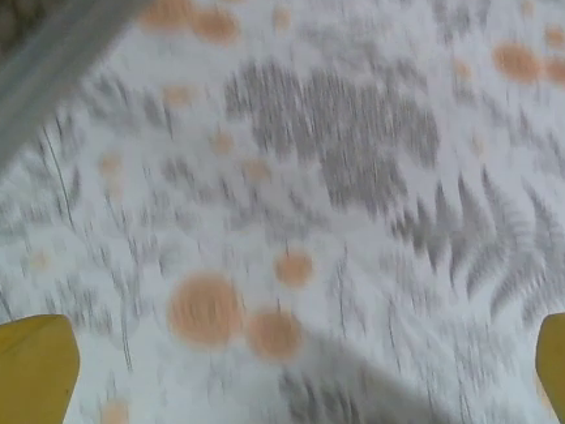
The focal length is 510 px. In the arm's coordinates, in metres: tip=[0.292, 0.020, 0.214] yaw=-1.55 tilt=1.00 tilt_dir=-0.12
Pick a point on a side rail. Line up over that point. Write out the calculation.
Side rail: at (51, 95)
Going straight down, the gripper lands at: (245, 405)
Gap right in the picture ≈ -0.136 m
Gap up in the picture ≈ 0.179 m
Picture right, in the arm's axes = (cos(yaw), sin(yaw)) = (cos(-1.55), sin(-1.55)) = (0.021, -1.000)
Picture up, in the arm's axes = (-sin(yaw), cos(yaw)) = (1.000, 0.021)
Move = gap right · picture right + gap up · picture up = -0.136 · (0.021, -1.000) + 0.179 · (1.000, 0.021) = (0.176, 0.140) m
New position = tip + move = (0.292, 0.020) + (0.176, 0.140) = (0.468, 0.160) m
Length of the move = √(0.176² + 0.140²) = 0.225 m
Already lined up (within 0.02 m)? 0.225 ≥ 0.02, so no
